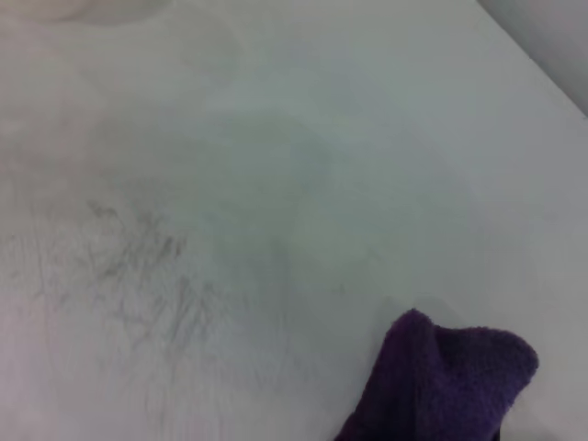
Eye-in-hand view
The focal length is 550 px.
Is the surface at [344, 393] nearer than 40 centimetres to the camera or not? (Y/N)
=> Y
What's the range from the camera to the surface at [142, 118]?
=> 24.8 centimetres
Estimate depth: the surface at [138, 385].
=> 20.4 centimetres
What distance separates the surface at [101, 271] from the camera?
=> 21.6 centimetres
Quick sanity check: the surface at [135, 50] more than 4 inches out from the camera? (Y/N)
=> Y
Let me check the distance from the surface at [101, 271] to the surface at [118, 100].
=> 8.0 centimetres
